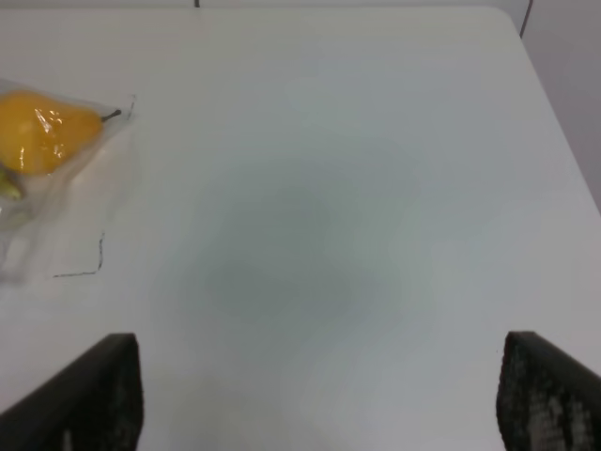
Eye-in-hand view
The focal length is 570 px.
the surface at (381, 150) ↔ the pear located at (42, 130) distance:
30.7 centimeters.
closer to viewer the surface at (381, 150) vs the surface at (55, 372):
The surface at (55, 372).
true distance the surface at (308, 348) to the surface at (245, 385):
5.2 centimeters.
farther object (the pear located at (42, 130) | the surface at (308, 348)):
The pear located at (42, 130).
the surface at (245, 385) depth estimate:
39.6 centimeters.
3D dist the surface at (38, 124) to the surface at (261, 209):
20.8 centimeters.
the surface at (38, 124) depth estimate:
50.3 centimeters.
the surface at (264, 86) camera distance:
61.0 centimeters.
